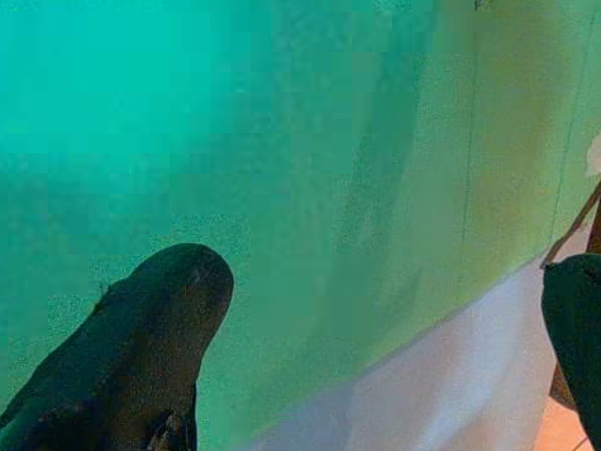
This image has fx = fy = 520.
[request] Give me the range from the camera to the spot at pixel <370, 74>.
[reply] about 22.4 centimeters
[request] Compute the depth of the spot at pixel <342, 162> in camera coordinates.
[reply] about 23.8 centimeters
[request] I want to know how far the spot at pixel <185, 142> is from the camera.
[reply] about 19.0 centimeters
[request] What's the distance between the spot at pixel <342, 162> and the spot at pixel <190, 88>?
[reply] about 8.3 centimeters
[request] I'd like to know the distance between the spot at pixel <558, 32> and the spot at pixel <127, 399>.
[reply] about 31.1 centimeters
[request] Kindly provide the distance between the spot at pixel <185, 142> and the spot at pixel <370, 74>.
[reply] about 8.7 centimeters
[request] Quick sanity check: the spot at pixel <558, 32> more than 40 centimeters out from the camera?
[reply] no
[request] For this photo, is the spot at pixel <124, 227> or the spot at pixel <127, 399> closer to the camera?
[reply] the spot at pixel <127, 399>
